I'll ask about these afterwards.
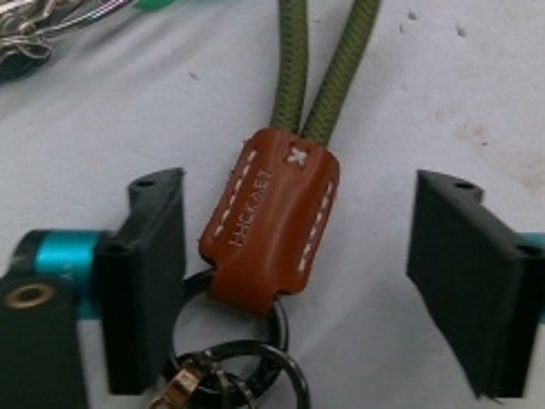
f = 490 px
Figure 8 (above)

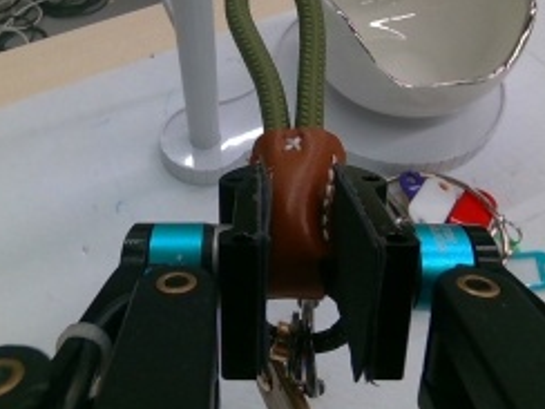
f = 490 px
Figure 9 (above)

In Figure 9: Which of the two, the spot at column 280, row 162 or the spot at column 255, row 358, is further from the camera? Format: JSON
{"result": "spot at column 280, row 162"}

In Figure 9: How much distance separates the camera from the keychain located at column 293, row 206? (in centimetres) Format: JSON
{"result_cm": 10.2}

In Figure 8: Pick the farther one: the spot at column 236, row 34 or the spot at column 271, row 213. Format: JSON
{"result": "spot at column 236, row 34"}

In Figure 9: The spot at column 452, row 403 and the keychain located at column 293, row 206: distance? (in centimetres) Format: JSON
{"result_cm": 4.6}

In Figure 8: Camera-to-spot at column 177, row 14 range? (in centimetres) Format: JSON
{"result_cm": 13.3}

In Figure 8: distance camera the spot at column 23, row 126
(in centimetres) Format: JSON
{"result_cm": 12.1}

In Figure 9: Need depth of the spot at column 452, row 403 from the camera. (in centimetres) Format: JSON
{"result_cm": 7.2}

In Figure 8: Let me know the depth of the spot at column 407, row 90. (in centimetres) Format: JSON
{"result_cm": 12.8}

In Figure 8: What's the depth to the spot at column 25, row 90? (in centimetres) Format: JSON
{"result_cm": 12.4}

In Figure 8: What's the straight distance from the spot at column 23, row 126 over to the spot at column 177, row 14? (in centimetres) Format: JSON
{"result_cm": 5.2}

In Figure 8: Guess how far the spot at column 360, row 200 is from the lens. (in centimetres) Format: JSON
{"result_cm": 11.9}

